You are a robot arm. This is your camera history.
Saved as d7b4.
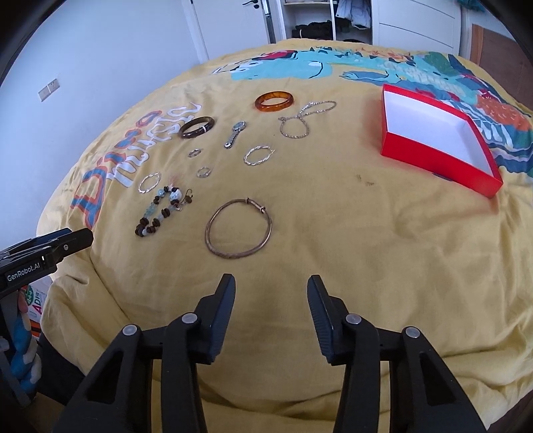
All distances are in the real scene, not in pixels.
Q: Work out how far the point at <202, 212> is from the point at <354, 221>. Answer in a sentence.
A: Going straight from the point at <202, 212> to the point at <354, 221> covers 161 millimeters.
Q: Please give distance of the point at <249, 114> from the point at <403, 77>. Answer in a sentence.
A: The distance separating the point at <249, 114> and the point at <403, 77> is roughly 504 millimeters.
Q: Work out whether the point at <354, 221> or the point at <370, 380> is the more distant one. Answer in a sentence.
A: Given the point at <354, 221> and the point at <370, 380>, the farther one from the lens is the point at <354, 221>.
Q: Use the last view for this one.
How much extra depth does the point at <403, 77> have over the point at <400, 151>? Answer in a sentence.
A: The camera's distance to the point at <403, 77> is greater than its distance to the point at <400, 151> by 187 millimeters.
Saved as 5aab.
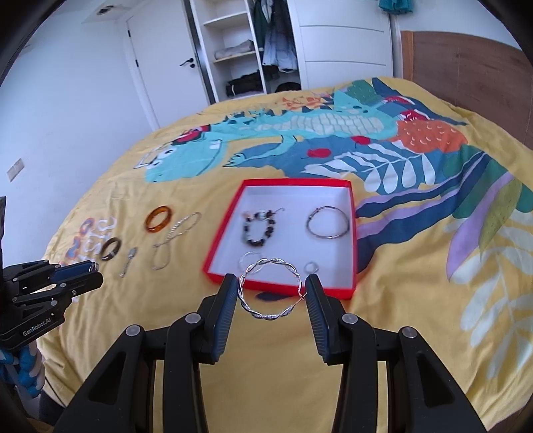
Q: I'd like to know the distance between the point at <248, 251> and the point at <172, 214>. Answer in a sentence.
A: As the crow flies, the point at <248, 251> to the point at <172, 214> is 223 millimeters.
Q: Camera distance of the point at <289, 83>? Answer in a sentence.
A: In this image, the depth of the point at <289, 83> is roughly 1614 millimeters.
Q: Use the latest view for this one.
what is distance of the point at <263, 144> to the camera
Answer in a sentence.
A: Relative to the camera, the point at <263, 144> sits at a depth of 569 millimeters.
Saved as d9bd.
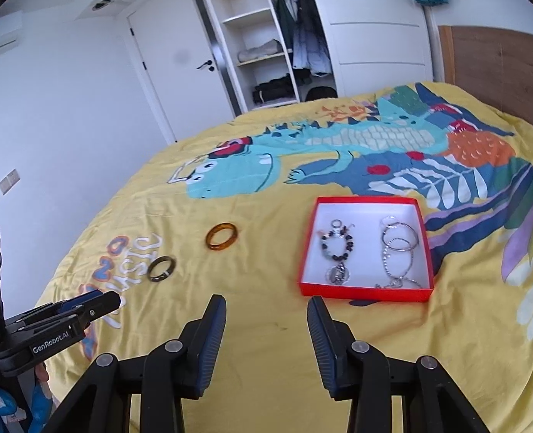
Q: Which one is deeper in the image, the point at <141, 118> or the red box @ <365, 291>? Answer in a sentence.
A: Of the red box @ <365, 291> and the point at <141, 118>, the more remote from the camera is the point at <141, 118>.
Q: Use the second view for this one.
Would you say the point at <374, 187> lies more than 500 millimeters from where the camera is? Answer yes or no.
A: No
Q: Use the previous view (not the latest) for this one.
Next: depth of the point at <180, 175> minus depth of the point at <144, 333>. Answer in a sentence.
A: The additional distance from the camera to the point at <180, 175>, beyond the point at <144, 333>, is 479 millimeters.
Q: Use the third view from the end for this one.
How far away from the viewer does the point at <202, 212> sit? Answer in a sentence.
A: The camera is separated from the point at <202, 212> by 221 millimeters.
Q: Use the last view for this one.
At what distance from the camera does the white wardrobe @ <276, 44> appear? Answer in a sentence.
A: Measured from the camera, the white wardrobe @ <276, 44> is 1411 millimeters away.
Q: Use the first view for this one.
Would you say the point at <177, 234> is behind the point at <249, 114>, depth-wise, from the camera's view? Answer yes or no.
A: No
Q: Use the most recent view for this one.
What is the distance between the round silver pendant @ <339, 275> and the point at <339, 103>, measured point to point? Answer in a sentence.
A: Taking depth into account, the round silver pendant @ <339, 275> and the point at <339, 103> are 1050 millimeters apart.
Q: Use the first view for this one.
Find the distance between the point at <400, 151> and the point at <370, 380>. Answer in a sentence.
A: From the point at <400, 151> to the point at <370, 380> it is 257 millimeters.
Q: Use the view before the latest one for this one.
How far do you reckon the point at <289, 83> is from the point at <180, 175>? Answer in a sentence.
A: From the point at <289, 83> to the point at <180, 175> it is 1681 millimeters.
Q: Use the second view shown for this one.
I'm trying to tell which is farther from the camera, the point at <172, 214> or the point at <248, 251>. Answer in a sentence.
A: Comparing how far the point at <172, 214> and the point at <248, 251> are from the camera, the farther is the point at <172, 214>.
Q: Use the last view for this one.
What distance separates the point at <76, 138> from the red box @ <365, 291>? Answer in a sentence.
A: The point at <76, 138> and the red box @ <365, 291> sit about 2081 millimeters from each other.
